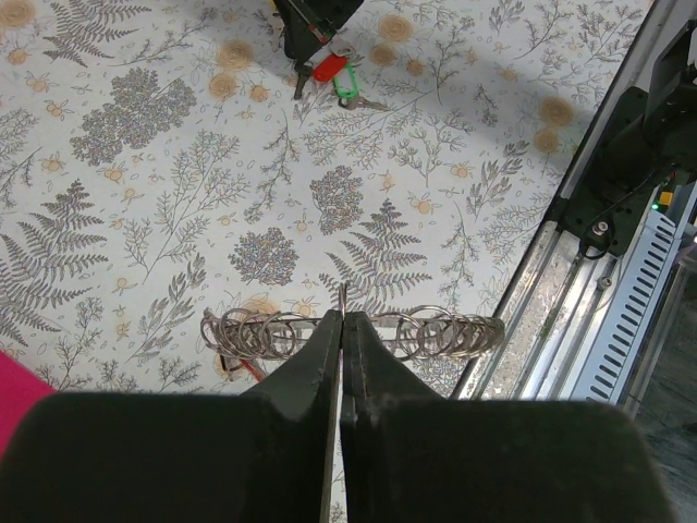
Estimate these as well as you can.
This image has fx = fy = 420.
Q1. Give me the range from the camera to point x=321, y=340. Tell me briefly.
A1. Point x=321, y=340 sits about 11.0 centimetres away.

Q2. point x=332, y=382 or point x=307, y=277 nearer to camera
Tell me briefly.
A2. Point x=332, y=382 is the nearer one.

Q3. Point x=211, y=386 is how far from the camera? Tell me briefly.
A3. I'd say 36.1 centimetres.

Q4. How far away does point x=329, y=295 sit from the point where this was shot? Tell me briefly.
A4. About 38.9 centimetres from the camera.

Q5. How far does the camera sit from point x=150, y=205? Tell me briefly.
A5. It's roughly 40.0 centimetres from the lens.

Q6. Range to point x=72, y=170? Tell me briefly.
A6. I'd estimate 40.4 centimetres.

